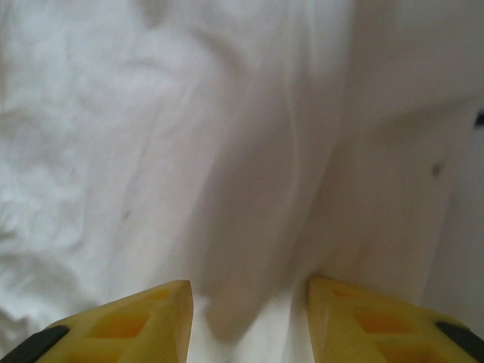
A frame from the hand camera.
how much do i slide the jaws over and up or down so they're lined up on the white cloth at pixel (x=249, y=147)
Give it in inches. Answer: Right by 0.0 inches, up by 1.4 inches.
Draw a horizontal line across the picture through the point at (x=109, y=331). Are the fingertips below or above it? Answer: Above.
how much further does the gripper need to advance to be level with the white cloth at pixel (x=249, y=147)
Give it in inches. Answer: About 1.4 inches.
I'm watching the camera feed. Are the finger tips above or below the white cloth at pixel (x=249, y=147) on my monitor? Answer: Below.
